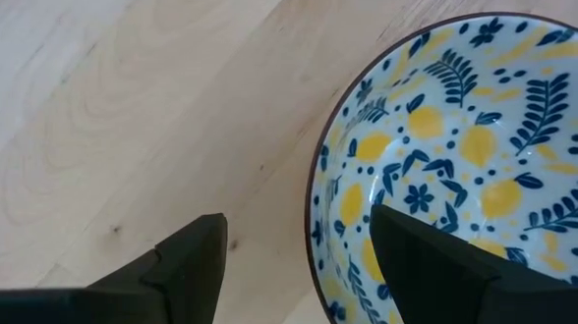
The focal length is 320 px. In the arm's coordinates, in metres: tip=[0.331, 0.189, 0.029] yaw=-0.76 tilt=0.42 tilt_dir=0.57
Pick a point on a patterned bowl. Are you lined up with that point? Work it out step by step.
Patterned bowl: at (447, 144)
Spot straight below the gripper: (295, 216)
Gap right in the image ≈ 0.068 m
Gap up in the image ≈ 0.027 m
Image right, in the arm's axes = (cos(yaw), sin(yaw)) = (cos(-0.76), sin(-0.76)) = (0.725, -0.689)
Image up, in the arm's axes = (-sin(yaw), cos(yaw)) = (0.689, 0.725)
Move = gap right · image right + gap up · image up = 0.068 · (0.725, -0.689) + 0.027 · (0.689, 0.725) = (0.068, -0.027) m
Goal = tip + move = (0.331, 0.189) + (0.068, -0.027) = (0.399, 0.162) m
Distance to move = √(0.068² + (-0.027)²) = 0.073 m
Lined up (within 0.02 m)? 0.073 ≥ 0.02, so no
